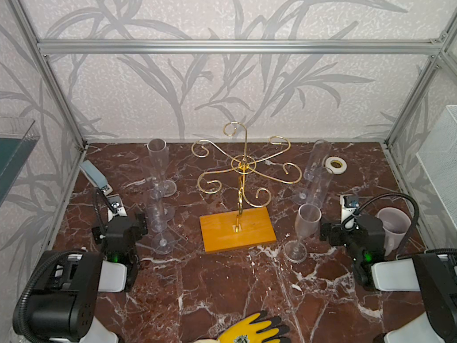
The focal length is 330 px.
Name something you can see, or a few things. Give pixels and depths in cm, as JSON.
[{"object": "clear wine glass", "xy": [317, 179], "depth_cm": 97.6}, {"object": "clear wine glass", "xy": [318, 171], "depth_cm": 102.2}, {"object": "clear wine glass", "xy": [159, 211], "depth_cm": 84.0}, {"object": "yellow wooden rack base", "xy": [220, 232], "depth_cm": 97.7}, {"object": "gold wire wine glass rack", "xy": [208, 184], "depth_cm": 110.8}, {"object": "white tape roll", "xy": [340, 171], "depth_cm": 115.1}]
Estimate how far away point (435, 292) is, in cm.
48.2
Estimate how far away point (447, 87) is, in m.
0.986
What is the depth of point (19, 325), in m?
0.452
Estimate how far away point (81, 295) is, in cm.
46.9
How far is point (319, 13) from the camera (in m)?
0.918
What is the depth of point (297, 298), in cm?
87.0
